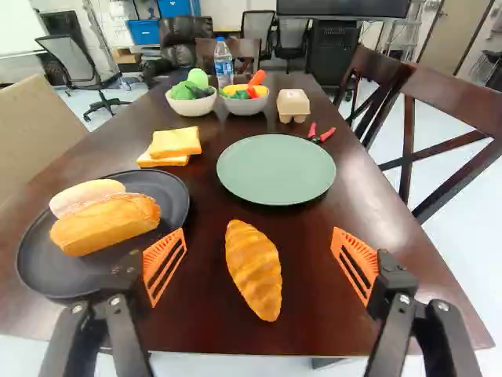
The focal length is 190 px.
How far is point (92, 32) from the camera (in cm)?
319.4
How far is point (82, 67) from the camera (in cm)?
208.5
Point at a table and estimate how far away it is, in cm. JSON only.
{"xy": [212, 334], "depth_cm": 21.0}
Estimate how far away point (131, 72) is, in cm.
330.6
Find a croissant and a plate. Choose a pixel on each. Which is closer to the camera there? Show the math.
Croissant: at (254, 271), depth ≈ 21.9 cm
Plate: at (276, 168), depth ≈ 42.5 cm
Comparison: 21.9 < 42.5
Closer to the camera: croissant
